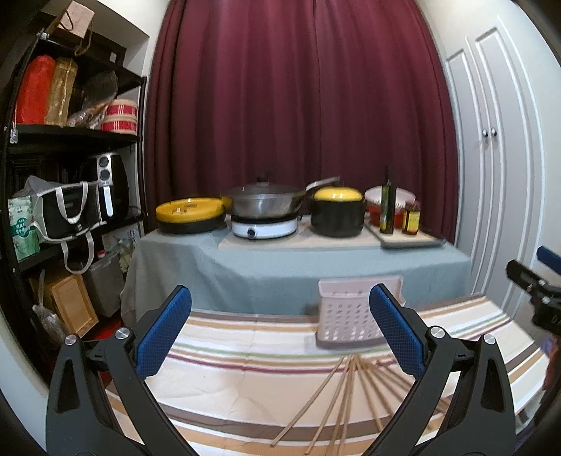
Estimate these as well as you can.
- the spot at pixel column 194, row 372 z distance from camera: 0.336 meters
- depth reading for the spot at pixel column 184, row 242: 0.685 meters
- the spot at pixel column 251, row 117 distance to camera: 1.045 meters
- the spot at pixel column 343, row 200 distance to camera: 0.729 meters
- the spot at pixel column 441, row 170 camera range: 0.842 meters
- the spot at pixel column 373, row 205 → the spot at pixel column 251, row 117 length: 0.760 meters
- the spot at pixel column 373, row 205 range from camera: 0.843 meters
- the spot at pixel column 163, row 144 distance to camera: 1.006 meters
